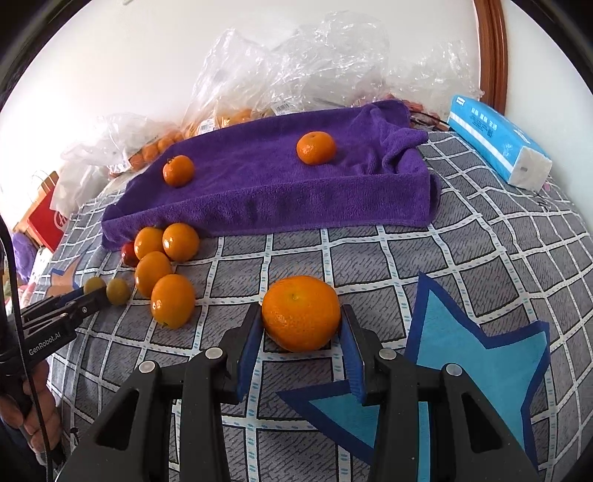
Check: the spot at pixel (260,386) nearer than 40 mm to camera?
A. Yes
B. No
B
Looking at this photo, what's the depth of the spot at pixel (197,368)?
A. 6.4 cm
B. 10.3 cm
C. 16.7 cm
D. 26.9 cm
A
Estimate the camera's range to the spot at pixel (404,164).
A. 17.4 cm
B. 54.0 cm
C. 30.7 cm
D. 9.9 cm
A
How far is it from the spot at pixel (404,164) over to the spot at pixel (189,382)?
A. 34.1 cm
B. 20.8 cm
B
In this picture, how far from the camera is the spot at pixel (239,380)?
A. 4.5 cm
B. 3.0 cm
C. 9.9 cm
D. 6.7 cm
D
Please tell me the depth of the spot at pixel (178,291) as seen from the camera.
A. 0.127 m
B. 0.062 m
A
